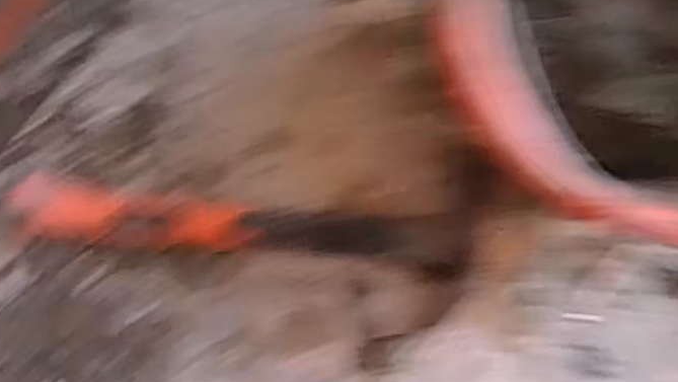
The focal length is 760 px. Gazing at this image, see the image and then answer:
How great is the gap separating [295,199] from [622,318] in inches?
8.65

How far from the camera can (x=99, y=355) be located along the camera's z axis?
504mm

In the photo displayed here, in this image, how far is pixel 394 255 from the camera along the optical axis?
0.513 metres

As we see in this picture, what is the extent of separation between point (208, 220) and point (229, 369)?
0.335ft

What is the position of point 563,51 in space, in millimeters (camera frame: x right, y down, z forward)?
(127, -80, 468)

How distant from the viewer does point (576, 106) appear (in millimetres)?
469

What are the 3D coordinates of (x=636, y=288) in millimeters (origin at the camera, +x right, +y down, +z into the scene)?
(184, 62, 508)

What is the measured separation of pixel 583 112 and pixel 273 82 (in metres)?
0.197

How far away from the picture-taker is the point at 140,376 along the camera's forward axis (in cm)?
50.5

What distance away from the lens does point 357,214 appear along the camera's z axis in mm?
515

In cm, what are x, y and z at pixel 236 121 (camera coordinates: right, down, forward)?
(-7.2, -4.8, 52.4)

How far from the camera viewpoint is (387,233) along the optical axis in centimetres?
51.3

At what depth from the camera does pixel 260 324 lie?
51.0 cm

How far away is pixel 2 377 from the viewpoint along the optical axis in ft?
1.649

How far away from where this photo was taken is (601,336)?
1.666 ft

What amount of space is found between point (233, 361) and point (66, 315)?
4.72 inches

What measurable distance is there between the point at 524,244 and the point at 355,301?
0.370 feet

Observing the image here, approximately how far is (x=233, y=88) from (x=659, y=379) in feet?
1.092
